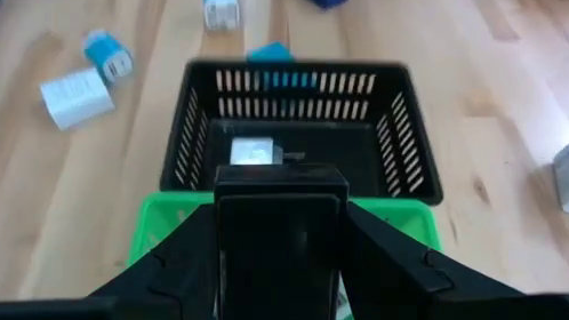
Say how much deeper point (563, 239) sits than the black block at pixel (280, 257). 0.163 meters
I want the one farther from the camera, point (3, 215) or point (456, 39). Point (456, 39)
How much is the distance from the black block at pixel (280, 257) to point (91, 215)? 0.201 meters
